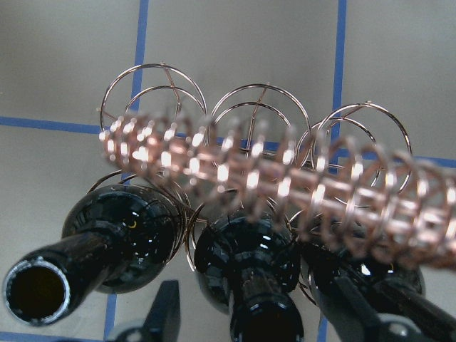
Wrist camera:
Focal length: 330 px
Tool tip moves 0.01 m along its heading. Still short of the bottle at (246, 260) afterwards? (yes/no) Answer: Yes
